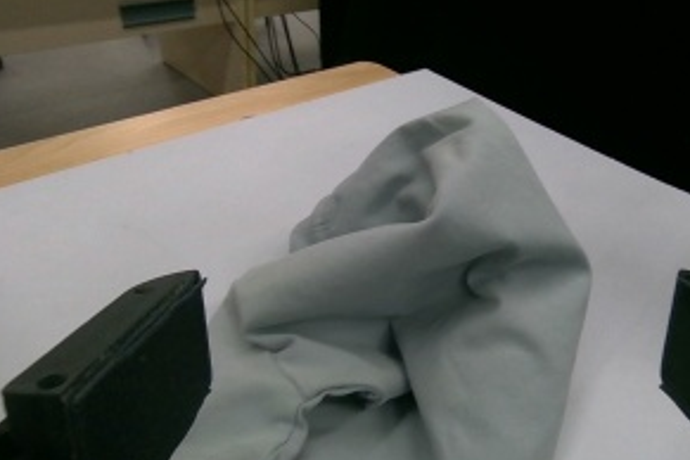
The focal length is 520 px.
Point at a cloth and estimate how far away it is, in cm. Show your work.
Location: (413, 335)
Edges: (218, 305), (567, 383)
Size in pixels = √((567 − 218)² + (383 − 305)²) = 358 px
True size ≈ 18.3 cm
Depth = focal length × true size ÷ size in pixels = 520 × 18.3 ÷ 358 = 26.6 cm
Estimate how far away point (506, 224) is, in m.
0.227
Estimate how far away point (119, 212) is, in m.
0.384
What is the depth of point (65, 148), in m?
0.469
